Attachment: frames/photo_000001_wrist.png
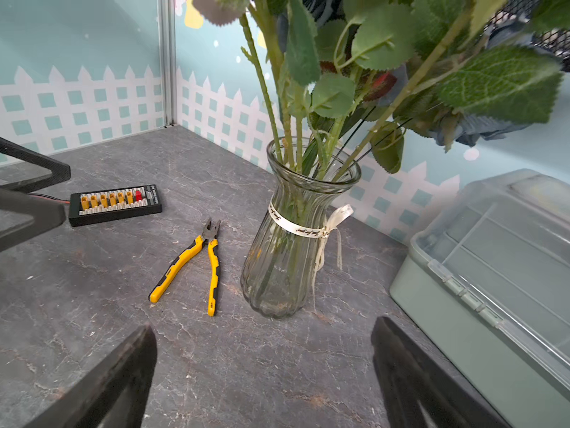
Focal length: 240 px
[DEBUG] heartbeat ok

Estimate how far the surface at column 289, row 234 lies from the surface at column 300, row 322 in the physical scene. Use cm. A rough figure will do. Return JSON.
{"result_cm": 15}

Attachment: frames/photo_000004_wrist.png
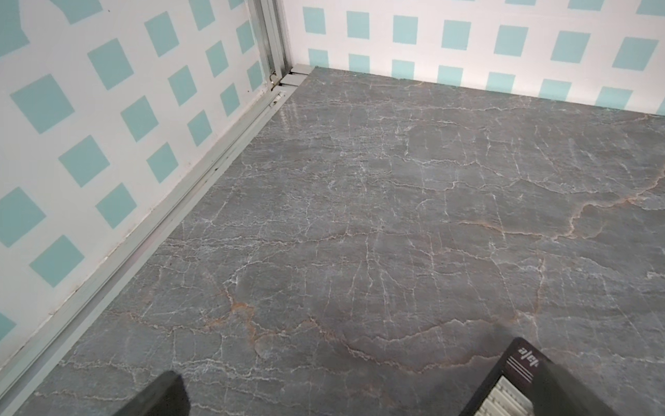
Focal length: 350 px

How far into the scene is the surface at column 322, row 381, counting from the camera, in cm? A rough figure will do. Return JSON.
{"result_cm": 20}

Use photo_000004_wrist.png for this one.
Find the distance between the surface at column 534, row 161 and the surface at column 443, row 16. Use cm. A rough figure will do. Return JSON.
{"result_cm": 19}

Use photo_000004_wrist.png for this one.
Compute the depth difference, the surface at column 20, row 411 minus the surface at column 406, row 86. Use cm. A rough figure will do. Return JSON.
{"result_cm": -19}

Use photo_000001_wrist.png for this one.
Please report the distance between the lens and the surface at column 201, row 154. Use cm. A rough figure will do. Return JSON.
{"result_cm": 65}

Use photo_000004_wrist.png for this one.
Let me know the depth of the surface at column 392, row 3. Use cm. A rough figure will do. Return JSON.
{"result_cm": 39}

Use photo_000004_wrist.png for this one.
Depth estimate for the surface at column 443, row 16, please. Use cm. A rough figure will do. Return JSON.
{"result_cm": 38}

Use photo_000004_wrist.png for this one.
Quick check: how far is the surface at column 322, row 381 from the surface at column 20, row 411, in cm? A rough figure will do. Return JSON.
{"result_cm": 17}

